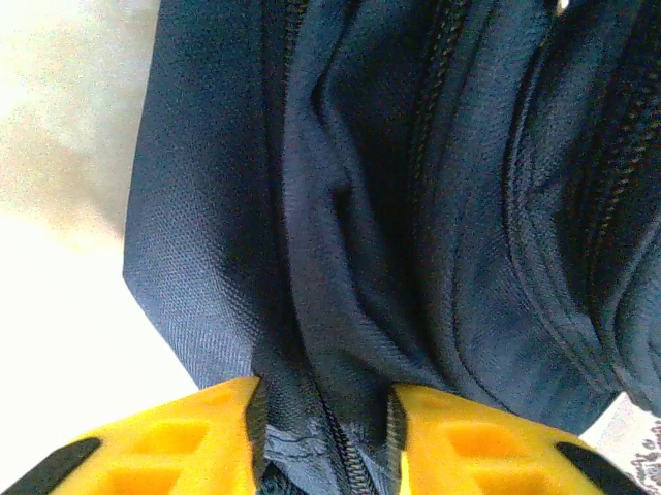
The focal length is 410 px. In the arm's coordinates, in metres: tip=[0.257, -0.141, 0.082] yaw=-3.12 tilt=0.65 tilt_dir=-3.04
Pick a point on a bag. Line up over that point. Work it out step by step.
Bag: pixel (386, 193)
Going straight down, the gripper lands at: (327, 399)
Gap right in the picture ~ 0.029 m
Gap up in the picture ~ 0.041 m
Picture right, in the arm's axes = (cos(yaw), sin(yaw)) = (cos(-3.12), sin(-3.12)) = (-1.000, -0.022)
Picture up, in the arm's axes = (-sin(yaw), cos(yaw)) = (0.022, -1.000)
Move = gap right * picture right + gap up * picture up = 0.029 * (-1.000, -0.022) + 0.041 * (0.022, -1.000) = (-0.028, -0.042) m
New position = tip + move = (0.257, -0.141) + (-0.028, -0.042) = (0.229, -0.183) m
Distance to move = sqrt((-0.028)**2 + (-0.042)**2) = 0.050 m
Lined up to begin with (within 0.02 m)? 0.050 >= 0.02, so no
